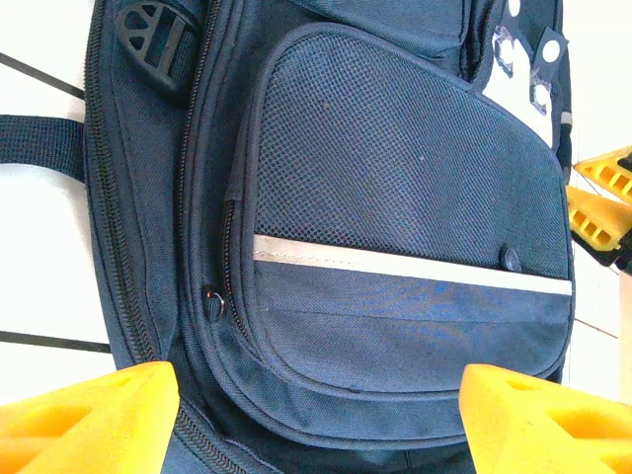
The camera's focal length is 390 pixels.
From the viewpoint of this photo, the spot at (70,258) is 158 mm away.
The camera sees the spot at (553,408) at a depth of 70 mm.
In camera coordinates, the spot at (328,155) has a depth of 165 mm.
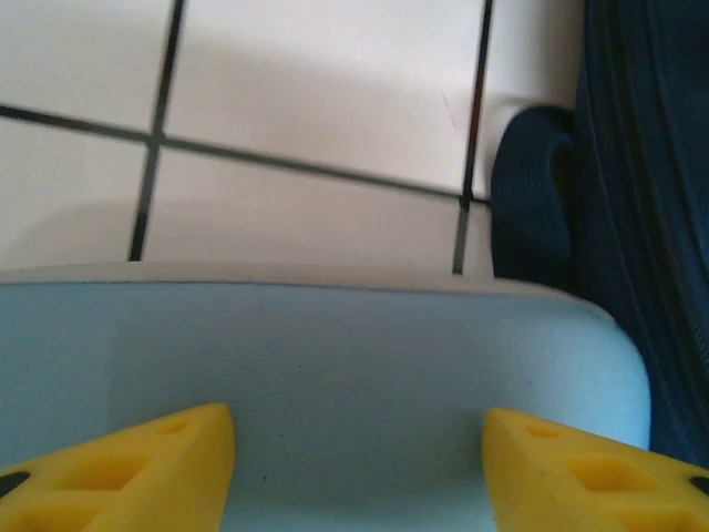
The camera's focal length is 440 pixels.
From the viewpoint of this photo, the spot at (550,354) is 98 mm away.
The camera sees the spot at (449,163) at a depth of 145 mm.
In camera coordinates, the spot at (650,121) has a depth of 112 mm.
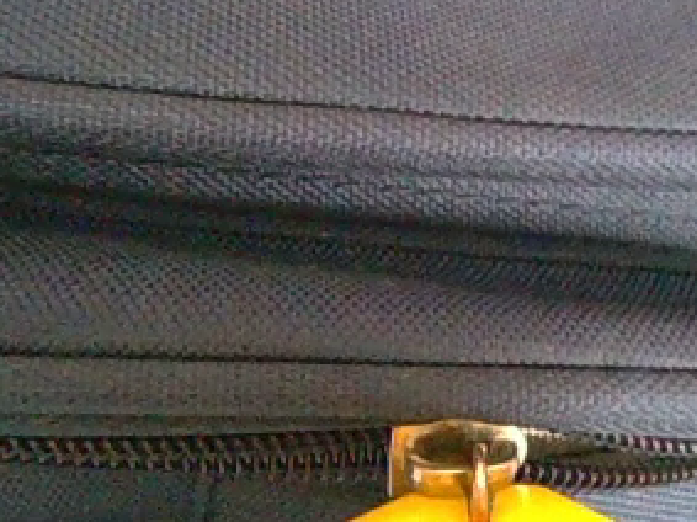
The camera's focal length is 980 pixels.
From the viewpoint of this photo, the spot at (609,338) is 104 mm away.
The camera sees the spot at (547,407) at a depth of 100 mm.
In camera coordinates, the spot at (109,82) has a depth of 93 mm.
